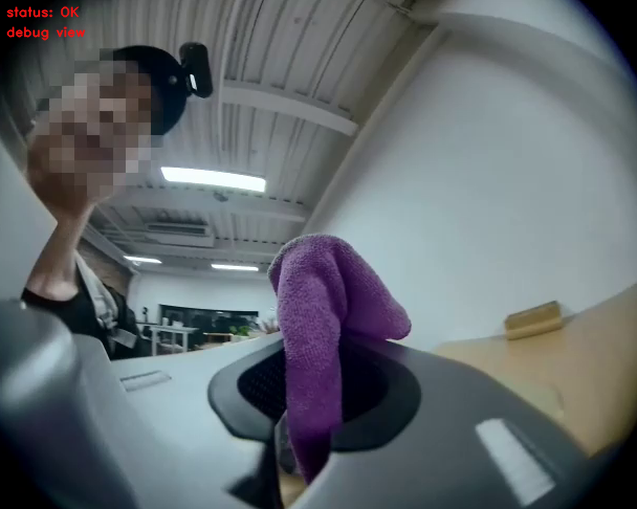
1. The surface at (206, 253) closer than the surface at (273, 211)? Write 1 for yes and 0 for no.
0
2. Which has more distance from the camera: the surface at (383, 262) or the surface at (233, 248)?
surface at (233, 248)
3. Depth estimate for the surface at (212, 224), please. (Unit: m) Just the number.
2.79
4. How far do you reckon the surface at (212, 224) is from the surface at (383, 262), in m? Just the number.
3.16
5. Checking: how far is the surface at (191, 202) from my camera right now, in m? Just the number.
1.92
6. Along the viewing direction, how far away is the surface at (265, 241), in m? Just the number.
3.61
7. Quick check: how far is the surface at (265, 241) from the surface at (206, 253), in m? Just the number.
1.67
